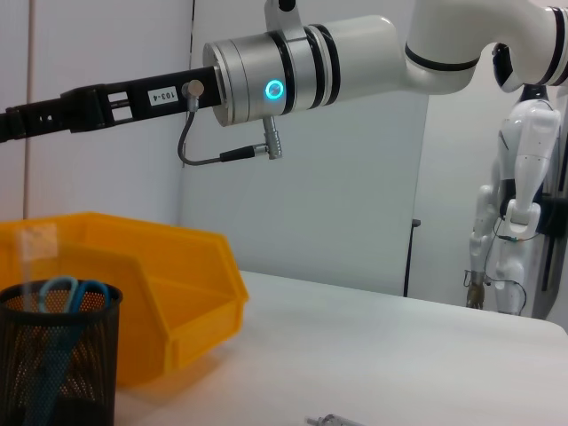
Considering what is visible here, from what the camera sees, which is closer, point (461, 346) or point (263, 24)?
point (461, 346)

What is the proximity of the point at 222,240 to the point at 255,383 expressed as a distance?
0.145 m

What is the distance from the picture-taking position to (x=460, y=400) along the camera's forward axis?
50.2 cm

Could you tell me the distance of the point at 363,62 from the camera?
0.432m

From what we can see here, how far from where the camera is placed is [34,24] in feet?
1.790

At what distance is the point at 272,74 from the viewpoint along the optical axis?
0.417 meters

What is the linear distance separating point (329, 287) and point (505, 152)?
1.472 meters

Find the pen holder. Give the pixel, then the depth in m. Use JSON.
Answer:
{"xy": [62, 354], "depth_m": 0.340}

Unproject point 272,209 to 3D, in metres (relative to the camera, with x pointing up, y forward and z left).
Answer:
(0.010, 0.909, 0.008)

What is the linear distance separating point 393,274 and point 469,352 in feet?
0.831

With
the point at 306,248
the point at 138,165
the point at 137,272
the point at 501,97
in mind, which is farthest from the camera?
the point at 501,97

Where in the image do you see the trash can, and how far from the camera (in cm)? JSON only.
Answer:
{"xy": [169, 284], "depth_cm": 57.5}

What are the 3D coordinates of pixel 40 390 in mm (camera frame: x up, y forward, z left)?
(-110, 342, 149)

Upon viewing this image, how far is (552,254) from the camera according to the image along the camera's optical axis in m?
1.961

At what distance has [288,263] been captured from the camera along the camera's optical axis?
910mm

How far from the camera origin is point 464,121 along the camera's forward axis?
2.583 meters

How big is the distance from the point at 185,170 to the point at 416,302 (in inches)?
17.51

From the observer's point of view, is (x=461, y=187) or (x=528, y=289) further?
(x=461, y=187)

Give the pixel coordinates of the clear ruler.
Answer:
(37, 256)

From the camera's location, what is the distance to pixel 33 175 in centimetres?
56.9
